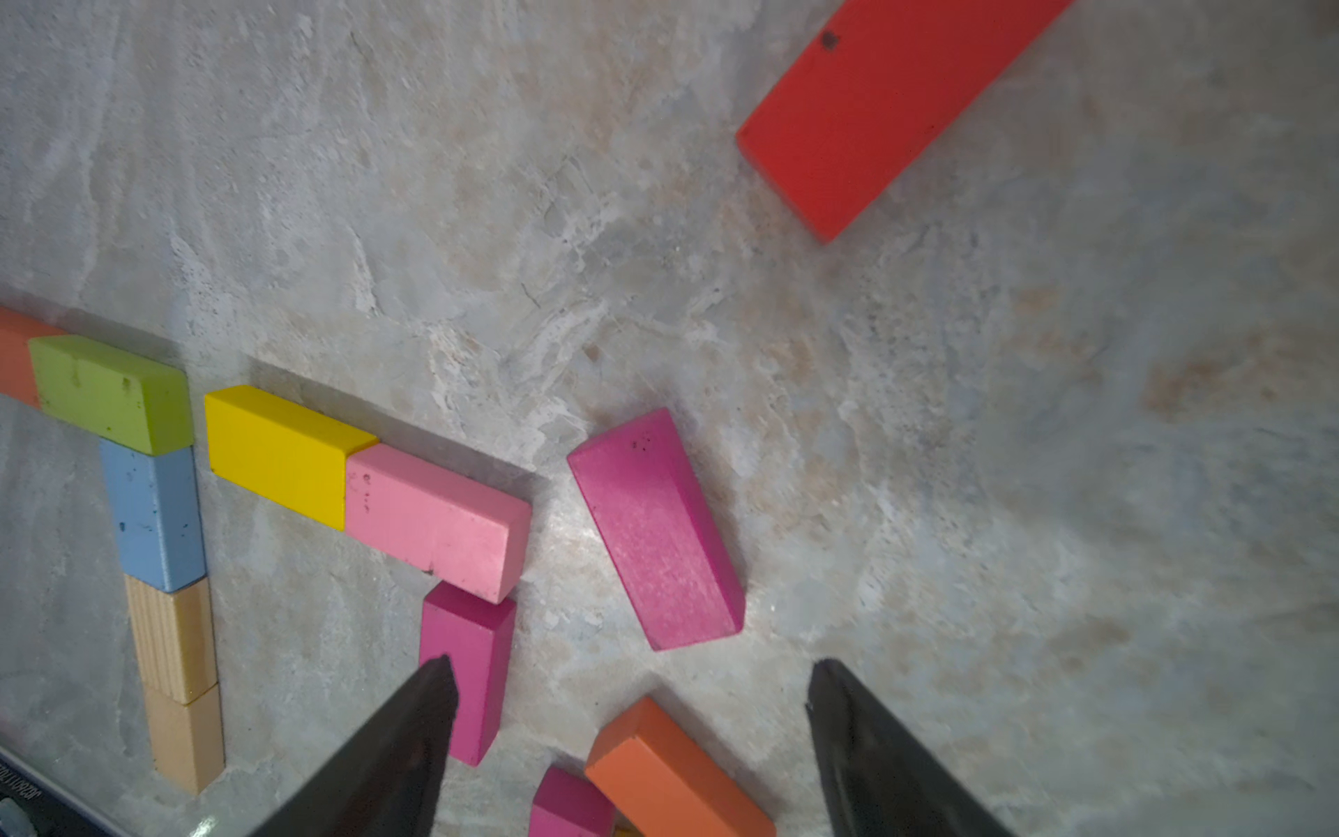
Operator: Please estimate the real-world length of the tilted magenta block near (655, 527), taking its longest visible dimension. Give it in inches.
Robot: 2.5
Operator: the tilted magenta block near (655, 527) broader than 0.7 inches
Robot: yep
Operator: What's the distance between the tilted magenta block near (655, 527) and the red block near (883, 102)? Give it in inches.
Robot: 4.1
